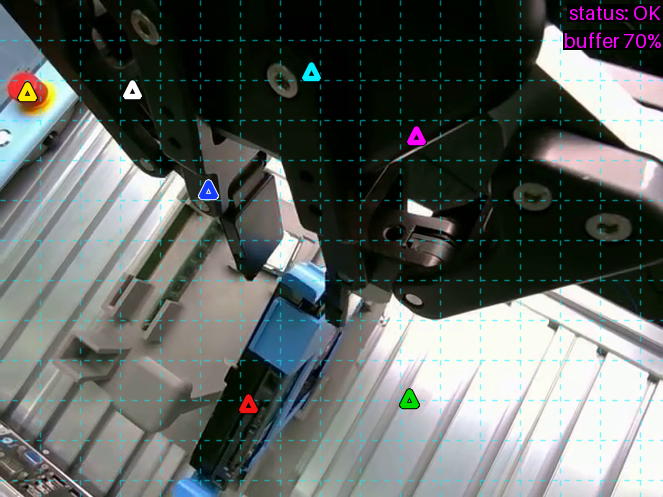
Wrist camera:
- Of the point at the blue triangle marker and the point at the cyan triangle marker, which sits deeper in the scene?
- The point at the blue triangle marker.
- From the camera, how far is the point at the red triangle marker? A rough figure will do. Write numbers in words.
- Eighteen centimetres.
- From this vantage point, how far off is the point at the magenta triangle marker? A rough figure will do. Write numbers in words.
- Seven centimetres.
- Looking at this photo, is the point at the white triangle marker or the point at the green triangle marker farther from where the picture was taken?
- The point at the green triangle marker.
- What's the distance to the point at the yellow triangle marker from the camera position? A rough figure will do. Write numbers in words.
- Thirty-seven centimetres.
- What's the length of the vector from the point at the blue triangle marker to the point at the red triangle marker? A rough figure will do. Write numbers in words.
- Eleven centimetres.
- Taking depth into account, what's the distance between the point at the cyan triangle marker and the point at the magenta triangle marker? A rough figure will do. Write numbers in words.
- Two centimetres.
